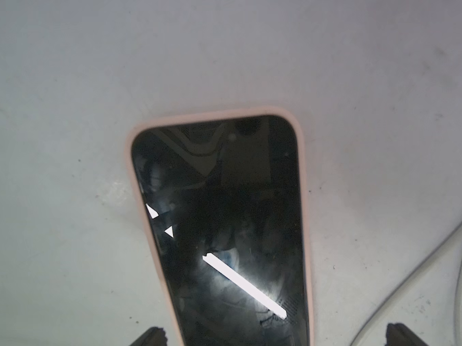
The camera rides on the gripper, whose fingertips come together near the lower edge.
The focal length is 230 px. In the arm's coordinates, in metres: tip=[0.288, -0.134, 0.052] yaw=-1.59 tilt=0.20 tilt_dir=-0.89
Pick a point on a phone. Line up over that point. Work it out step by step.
Phone: at (223, 247)
Going straight down, the gripper lands at: (255, 280)
Gap right in the image: about -0.015 m
Gap up in the image: about 0.021 m
Image right, in the arm's axes = (cos(yaw), sin(yaw)) = (cos(-1.59), sin(-1.59)) = (-0.019, -1.000)
Image up, in the arm's axes = (-sin(yaw), cos(yaw)) = (1.000, -0.019)
Move = gap right * image right + gap up * image up = -0.015 * (-0.019, -1.000) + 0.021 * (1.000, -0.019) = (0.021, 0.015) m
New position = tip + move = (0.288, -0.134) + (0.021, 0.015) = (0.309, -0.119) m
Length of the move = sqrt(0.021^2 + 0.015^2) = 0.026 m
Lined up already (within 0.02 m)? 0.026 >= 0.02, so no
